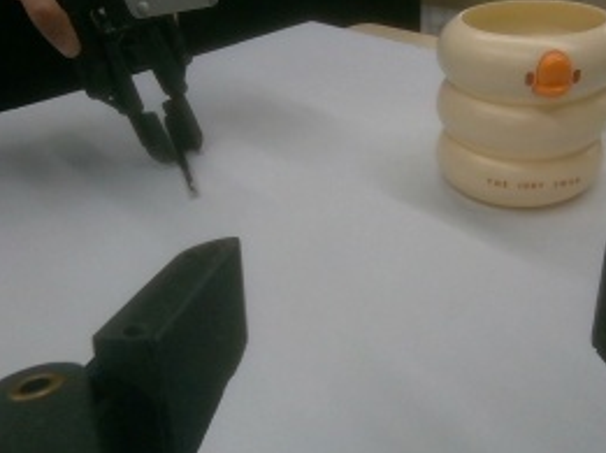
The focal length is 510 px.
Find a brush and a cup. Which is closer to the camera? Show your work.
Brush: at (189, 173), depth ≈ 36.3 cm
Cup: at (530, 103), depth ≈ 26.3 cm
Depths: 26.3 < 36.3
Answer: cup
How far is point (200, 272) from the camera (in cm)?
8.0
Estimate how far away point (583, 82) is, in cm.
25.3
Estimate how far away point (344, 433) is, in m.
0.20
